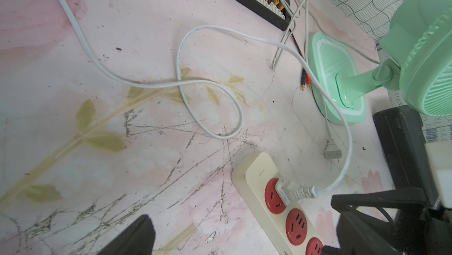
Prompt: Suppose a leash fixed at the camera lets a toy go as far as the power strip at most. Could the toy get to the plug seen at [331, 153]?
Response: no

Prompt: If a pointer landed on the power strip when it was meant for the plug, which direction would correct it, left or right?
Response: right

Prompt: One person says the plug is left of the power strip in the camera view; another says right. Which word did the correct person use: left or right?
Response: right

